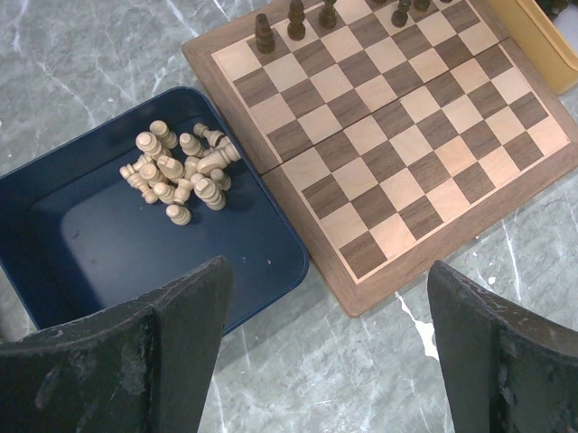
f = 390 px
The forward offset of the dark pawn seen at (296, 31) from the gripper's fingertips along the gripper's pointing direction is 27.4 cm.
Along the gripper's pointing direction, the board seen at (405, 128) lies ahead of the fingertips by 21.0 cm.
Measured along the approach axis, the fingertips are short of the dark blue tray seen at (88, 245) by 10.8 cm.
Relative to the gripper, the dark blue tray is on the left.
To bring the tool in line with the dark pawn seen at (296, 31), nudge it left.
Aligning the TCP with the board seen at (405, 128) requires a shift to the right.
